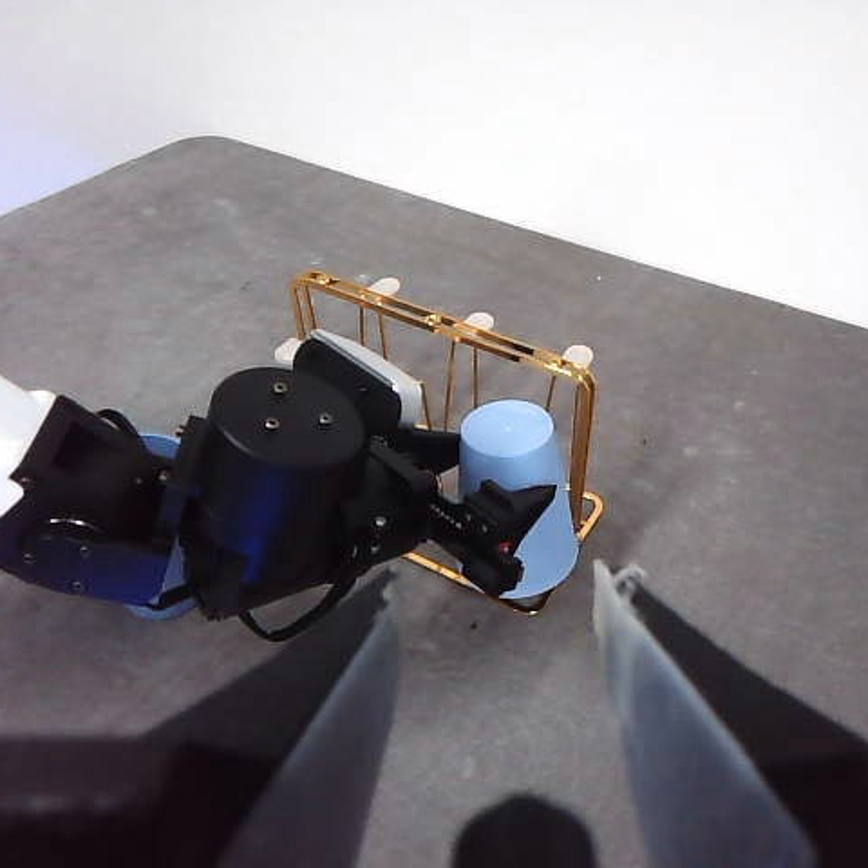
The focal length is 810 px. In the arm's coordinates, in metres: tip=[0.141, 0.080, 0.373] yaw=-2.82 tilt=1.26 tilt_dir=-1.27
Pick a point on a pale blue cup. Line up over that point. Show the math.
Pale blue cup: pixel (509, 447)
Where the gripper would land: below the image
Gap right in the image ≈ 0.012 m
Gap up in the image ≈ 0.280 m
Image right, in the arm's axes = (cos(yaw), sin(yaw)) = (cos(-2.82), sin(-2.82)) = (-0.949, -0.316)
Image up, in the arm's axes = (-sin(yaw), cos(yaw)) = (0.316, -0.949)
Move = gap right × image right + gap up × image up = 0.012 × (-0.949, -0.316) + 0.280 × (0.316, -0.949) = (0.077, -0.270) m
Target = tip + move = (0.141, 0.080) + (0.077, -0.270) = (0.218, -0.190) m
Distance to move = √(0.077² + (-0.270)²) = 0.281 m
Lined up to begin with (within 0.02 m)? 0.281 ≥ 0.02, so no
